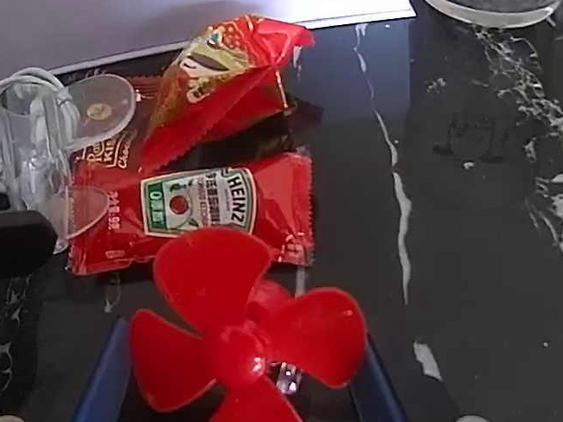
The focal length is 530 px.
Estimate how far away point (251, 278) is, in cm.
11.0
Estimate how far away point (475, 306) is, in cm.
12.8
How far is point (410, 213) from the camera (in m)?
0.152
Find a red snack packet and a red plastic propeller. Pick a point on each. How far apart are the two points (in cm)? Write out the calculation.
Red snack packet: pixel (222, 81), depth ≈ 15.1 cm
Red plastic propeller: pixel (207, 272), depth ≈ 11.0 cm
Difference across the image ≈ 4.8 cm
Depth difference = 15.1 − 11.0 = 4.1 cm
Distance = √(difference across the image² + depth difference²) = √(4.8² + 4.1²) = 6.3 cm
